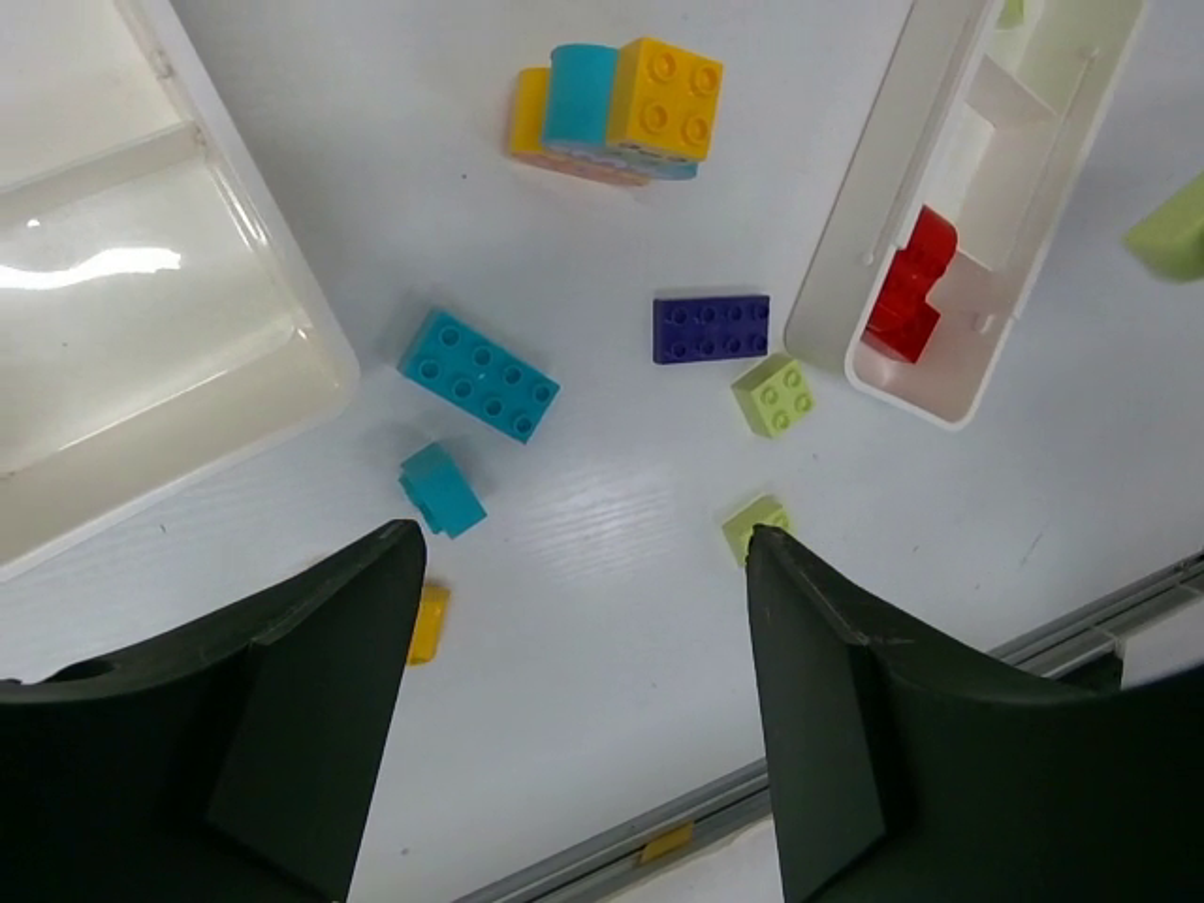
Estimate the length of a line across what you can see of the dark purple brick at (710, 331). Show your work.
Actual size ≈ 3.1 cm
Edge pixels: (709, 297), (712, 361)
Apparent size = sqrt((712 - 709)^2 + (361 - 297)^2) = 64 px
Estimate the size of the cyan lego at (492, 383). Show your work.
Actual size ≈ 6.5 cm
Edge pixels: (416, 338), (543, 414)
Apparent size = sqrt((543 - 416)^2 + (414 - 338)^2) = 148 px
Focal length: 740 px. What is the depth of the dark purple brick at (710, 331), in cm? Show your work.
Depth = focal length * actual size / apparent size = 740 * 3.1 / 64 = 35.8 cm
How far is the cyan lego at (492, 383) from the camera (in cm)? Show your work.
Depth = focal length * actual size / apparent size = 740 * 6.5 / 148 = 32.5 cm
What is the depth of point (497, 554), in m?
0.36
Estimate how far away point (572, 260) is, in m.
0.34
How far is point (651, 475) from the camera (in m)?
0.39
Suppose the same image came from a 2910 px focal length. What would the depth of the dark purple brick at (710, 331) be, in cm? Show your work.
Depth = focal length * actual size / apparent size = 2910 * 3.1 / 64 = 141.0 cm
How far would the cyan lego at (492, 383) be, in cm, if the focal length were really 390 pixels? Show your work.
Depth = focal length * actual size / apparent size = 390 * 6.5 / 148 = 17.1 cm
